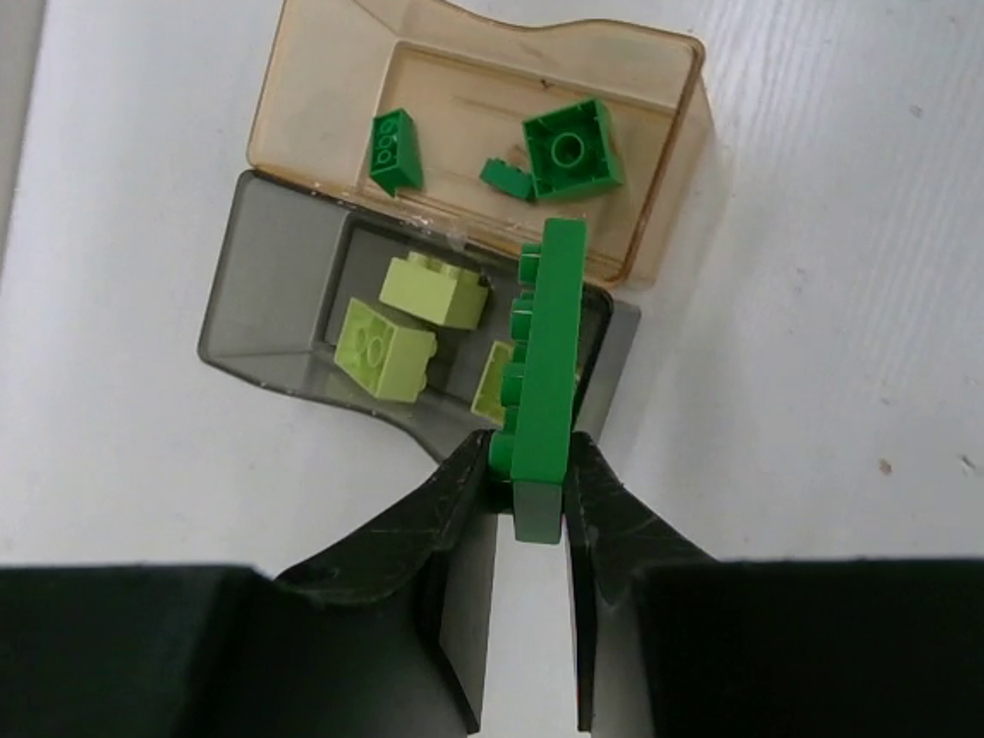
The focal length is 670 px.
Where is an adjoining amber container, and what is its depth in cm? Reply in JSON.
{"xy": [368, 45], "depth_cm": 28.9}
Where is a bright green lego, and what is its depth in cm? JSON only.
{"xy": [443, 294], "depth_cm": 26.6}
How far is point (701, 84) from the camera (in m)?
0.24
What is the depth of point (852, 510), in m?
0.25
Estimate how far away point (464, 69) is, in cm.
29.5
